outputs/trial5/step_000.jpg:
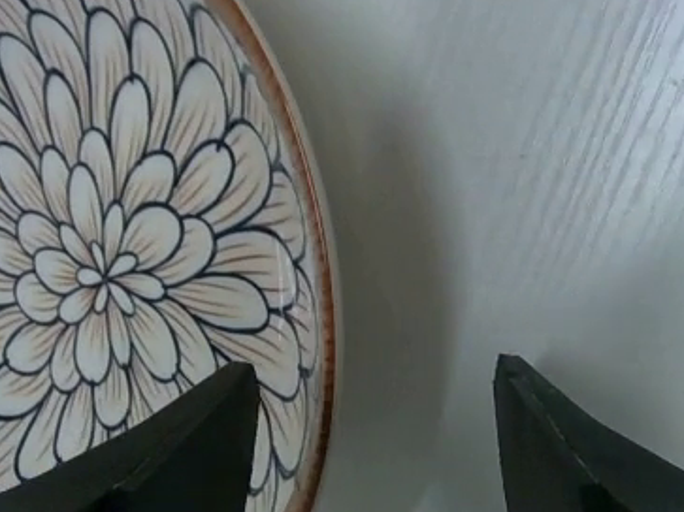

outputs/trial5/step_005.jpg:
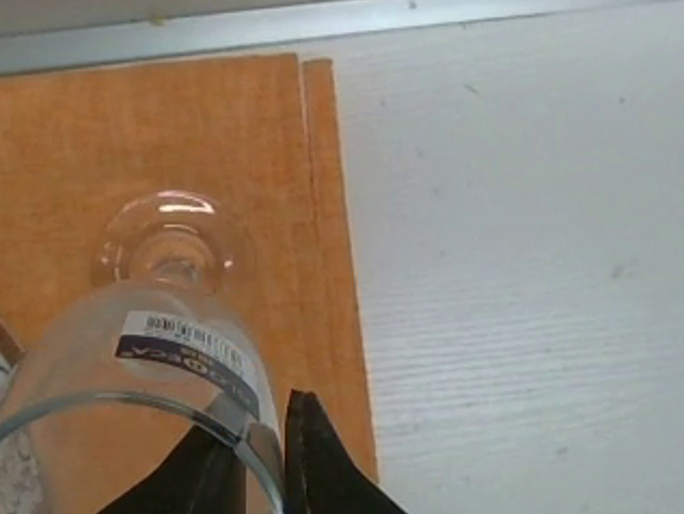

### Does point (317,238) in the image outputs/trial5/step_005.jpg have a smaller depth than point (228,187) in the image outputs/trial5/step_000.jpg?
no

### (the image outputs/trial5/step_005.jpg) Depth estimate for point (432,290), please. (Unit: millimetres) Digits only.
418

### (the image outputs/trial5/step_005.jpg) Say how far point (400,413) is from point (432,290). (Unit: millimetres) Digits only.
62

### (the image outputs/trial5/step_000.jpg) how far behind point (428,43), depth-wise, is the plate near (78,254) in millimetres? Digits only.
74

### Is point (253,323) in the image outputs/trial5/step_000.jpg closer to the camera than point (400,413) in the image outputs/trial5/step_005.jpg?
yes

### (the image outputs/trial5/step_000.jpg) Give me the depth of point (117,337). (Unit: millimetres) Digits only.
237

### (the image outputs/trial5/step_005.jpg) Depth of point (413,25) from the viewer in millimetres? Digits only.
450

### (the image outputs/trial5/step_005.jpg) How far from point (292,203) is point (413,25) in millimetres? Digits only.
123

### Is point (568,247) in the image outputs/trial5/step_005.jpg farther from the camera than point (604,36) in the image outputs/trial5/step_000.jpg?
yes

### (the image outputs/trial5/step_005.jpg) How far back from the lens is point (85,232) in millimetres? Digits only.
398

